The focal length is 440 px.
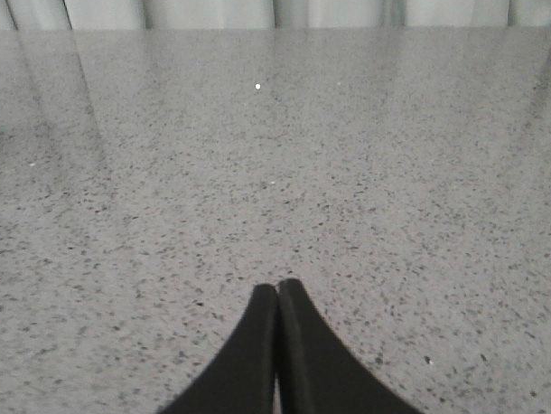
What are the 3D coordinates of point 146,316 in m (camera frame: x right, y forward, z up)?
(-0.053, 0.183, -0.045)

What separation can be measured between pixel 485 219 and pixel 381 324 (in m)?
0.094

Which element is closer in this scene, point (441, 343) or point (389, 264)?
point (441, 343)

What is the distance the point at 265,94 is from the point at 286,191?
15.3 centimetres

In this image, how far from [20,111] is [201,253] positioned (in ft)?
0.802

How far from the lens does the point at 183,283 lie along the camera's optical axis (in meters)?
0.198

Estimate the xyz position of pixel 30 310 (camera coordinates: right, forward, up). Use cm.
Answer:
(-10.2, 18.7, -4.3)

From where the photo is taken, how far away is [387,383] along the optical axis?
0.156 metres

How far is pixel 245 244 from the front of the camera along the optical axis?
21.9 cm

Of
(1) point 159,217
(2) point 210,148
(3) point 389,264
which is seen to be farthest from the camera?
(2) point 210,148

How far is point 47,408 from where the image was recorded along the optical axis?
15.2cm

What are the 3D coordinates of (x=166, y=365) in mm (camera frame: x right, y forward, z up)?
(-40, 165, -58)

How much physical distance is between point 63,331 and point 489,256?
18.7 centimetres

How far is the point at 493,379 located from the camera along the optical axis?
156 millimetres

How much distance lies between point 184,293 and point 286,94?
0.234m

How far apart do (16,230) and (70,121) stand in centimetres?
13.6

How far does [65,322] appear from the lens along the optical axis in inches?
7.16

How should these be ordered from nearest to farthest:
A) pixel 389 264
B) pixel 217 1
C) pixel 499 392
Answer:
1. pixel 499 392
2. pixel 389 264
3. pixel 217 1

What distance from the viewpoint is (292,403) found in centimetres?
7.3

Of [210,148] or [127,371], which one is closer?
[127,371]

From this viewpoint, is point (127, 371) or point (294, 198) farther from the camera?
point (294, 198)

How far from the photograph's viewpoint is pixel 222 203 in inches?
9.74

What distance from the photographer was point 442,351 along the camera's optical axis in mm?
166
